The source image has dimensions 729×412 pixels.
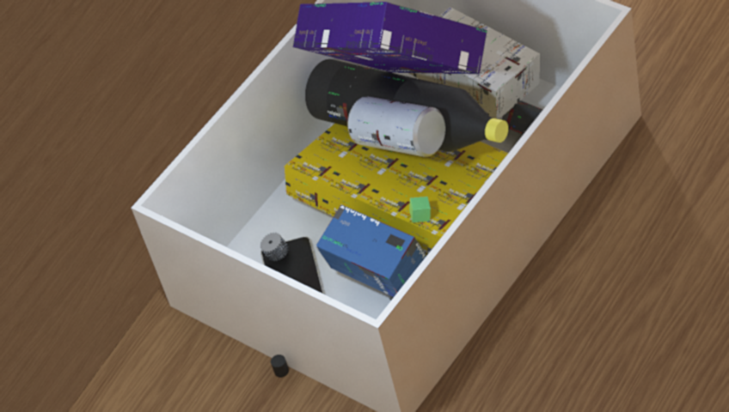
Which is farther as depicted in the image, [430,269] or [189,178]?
[189,178]

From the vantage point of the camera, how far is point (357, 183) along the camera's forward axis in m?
2.882

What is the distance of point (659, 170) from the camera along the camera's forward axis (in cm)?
292.8

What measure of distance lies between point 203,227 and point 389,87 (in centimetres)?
32.1

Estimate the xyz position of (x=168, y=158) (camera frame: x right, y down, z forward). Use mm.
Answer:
(-399, -97, 4268)

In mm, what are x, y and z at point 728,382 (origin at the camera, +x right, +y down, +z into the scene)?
(467, 226, 2692)

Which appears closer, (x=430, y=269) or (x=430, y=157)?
(x=430, y=269)

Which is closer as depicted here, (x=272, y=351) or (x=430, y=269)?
(x=430, y=269)

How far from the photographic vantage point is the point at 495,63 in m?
2.946

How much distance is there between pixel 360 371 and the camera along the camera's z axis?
2.690 meters

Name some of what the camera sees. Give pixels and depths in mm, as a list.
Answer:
- cap (279,366): 2792 mm
- gear (274,246): 2903 mm

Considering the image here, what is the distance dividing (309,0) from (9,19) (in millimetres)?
671

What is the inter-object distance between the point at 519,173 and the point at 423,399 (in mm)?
321

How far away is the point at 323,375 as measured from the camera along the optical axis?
9.095ft

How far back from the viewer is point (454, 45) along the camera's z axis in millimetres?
2733

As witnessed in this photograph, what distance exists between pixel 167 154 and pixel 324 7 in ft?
5.078

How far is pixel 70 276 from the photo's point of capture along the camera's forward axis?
13.497 ft

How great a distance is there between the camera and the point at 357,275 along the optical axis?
9.283ft
